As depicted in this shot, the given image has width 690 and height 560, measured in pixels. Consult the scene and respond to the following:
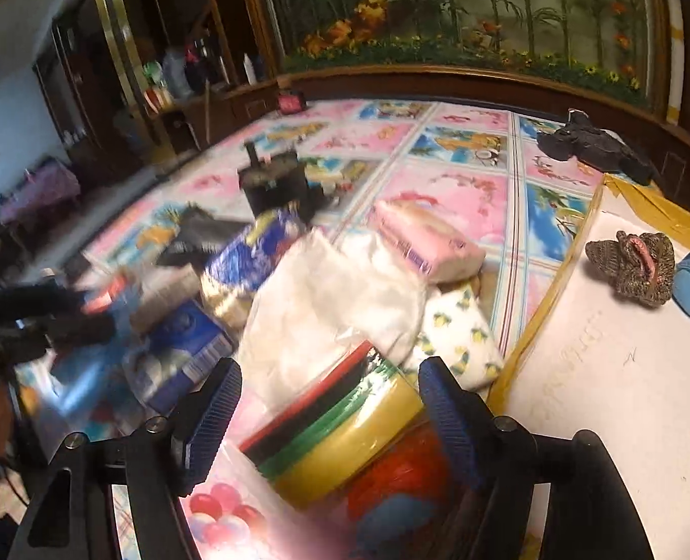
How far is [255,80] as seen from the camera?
138.1 centimetres

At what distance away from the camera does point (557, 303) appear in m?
0.194

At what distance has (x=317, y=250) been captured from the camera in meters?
0.199

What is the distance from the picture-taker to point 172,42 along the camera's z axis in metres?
1.571

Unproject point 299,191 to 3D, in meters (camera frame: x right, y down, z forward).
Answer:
(-0.041, -0.082, 0.292)

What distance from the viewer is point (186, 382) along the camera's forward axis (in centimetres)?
18.3

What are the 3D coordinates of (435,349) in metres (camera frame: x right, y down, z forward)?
(0.046, 0.035, 0.158)

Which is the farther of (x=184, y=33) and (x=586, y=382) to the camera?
(x=184, y=33)

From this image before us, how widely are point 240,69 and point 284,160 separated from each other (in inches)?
61.06

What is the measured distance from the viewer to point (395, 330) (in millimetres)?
160

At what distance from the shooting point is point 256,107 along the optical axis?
1410 millimetres

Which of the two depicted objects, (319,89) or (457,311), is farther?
(319,89)

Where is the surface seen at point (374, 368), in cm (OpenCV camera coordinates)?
(1.3, 3.9, 13.9)

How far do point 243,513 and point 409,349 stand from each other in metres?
0.123

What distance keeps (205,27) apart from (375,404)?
2.131 metres

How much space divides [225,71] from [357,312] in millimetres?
1805

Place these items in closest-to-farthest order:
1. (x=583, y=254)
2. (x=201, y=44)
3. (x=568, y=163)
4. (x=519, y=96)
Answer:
(x=583, y=254), (x=568, y=163), (x=519, y=96), (x=201, y=44)

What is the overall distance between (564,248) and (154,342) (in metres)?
0.330

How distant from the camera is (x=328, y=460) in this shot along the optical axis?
0.391 feet

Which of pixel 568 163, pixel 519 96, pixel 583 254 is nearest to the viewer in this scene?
pixel 583 254

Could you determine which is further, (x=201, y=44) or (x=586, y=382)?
(x=201, y=44)

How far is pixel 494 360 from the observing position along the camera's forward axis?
0.150 meters

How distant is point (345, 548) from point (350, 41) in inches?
60.40
